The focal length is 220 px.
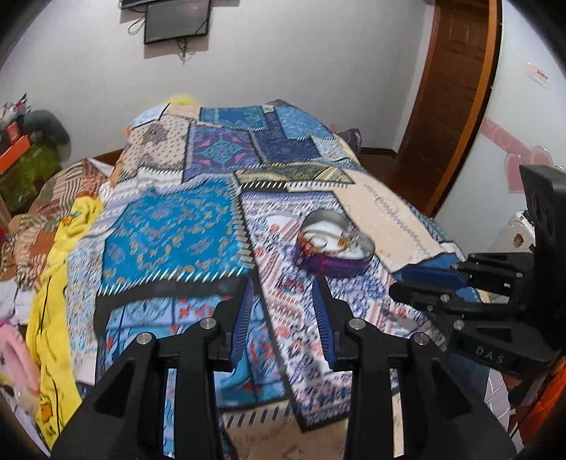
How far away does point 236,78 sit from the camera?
116.8 centimetres

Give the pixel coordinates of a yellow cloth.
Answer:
[57,283]

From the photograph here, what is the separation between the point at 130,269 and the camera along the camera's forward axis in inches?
8.84

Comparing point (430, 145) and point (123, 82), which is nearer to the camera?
point (123, 82)

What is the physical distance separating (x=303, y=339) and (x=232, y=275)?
0.355ft

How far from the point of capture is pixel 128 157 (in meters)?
0.49

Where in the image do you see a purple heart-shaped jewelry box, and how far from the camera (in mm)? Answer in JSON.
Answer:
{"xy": [336, 264], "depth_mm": 233}

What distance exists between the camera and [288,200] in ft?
1.17

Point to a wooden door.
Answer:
(456,88)

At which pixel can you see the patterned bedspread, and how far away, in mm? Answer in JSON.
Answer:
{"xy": [169, 230], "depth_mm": 275}

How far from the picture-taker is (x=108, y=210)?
1.222 feet

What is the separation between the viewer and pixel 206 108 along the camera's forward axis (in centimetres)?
73.5

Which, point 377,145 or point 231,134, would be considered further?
point 377,145

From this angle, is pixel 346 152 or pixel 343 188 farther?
pixel 346 152

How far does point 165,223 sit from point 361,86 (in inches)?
73.30

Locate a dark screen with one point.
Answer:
(176, 19)

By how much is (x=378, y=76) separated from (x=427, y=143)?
0.75m

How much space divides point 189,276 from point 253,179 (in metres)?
0.22

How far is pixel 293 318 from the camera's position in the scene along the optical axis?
0.21 metres

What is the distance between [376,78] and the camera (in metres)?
1.43

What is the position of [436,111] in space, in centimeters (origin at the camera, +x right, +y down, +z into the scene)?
(136.8, -103.9, 137.7)

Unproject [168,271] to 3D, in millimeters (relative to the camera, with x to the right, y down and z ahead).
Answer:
(-133, 50, 223)
